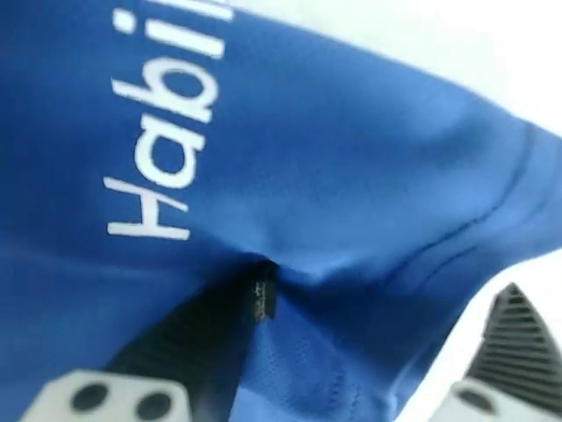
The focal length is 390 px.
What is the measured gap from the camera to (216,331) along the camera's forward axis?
9.6cm

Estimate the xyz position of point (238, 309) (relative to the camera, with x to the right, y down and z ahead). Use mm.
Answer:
(-14, 26, 105)

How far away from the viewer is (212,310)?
0.102 meters

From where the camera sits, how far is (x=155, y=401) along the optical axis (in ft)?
0.238

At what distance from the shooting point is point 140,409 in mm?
71

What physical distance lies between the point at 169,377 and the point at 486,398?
0.203ft

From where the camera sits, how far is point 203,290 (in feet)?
0.360

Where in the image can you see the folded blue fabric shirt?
(307,132)

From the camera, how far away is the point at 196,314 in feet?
0.330

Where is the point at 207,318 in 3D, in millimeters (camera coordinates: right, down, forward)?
(-21, 27, 99)

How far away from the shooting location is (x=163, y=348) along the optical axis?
3.49 inches

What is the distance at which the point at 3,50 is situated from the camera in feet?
0.238
